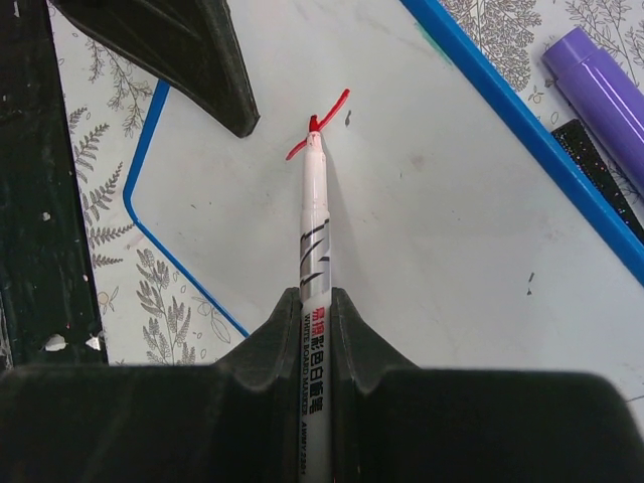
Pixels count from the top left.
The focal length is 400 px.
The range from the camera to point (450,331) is 16 centimeters.
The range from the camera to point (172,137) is 19 centimeters.
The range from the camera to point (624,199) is 24 centimeters.
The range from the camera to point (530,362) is 15 centimeters.
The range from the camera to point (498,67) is 28 centimeters.
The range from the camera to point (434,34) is 11 centimeters.
